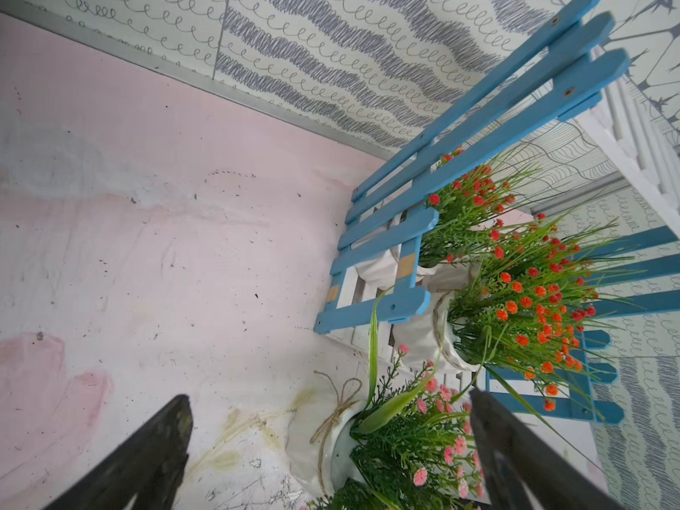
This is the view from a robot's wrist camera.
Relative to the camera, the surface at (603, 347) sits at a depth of 0.346 m.
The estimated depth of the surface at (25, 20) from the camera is 0.276 m.
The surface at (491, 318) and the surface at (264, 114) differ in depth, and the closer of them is the surface at (491, 318).
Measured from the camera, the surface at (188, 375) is 0.261 m away.
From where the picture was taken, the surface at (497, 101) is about 0.229 m away.
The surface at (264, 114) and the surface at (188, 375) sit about 0.313 m from each other.
